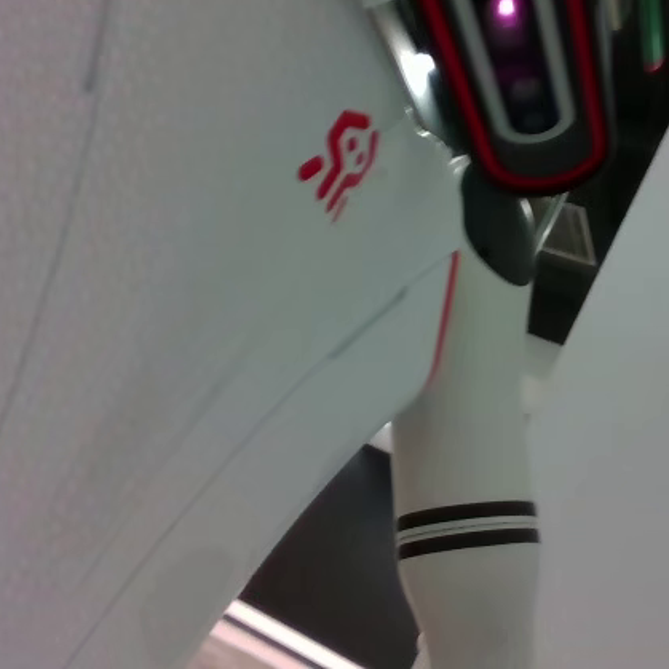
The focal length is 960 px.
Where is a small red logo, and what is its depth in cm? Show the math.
Pixel: (353, 142)
Endpoints: (316, 196), (370, 125)
Size in the image = sqrt((370 - 316)**2 + (196 - 125)**2) = 89 px
Actual size ~ 2.6 cm
Depth = focal length * actual size / size in the image = 960 * 2.6 / 89 = 28.0 cm
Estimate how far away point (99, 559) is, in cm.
25.0
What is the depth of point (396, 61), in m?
0.28
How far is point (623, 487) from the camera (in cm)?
81.0
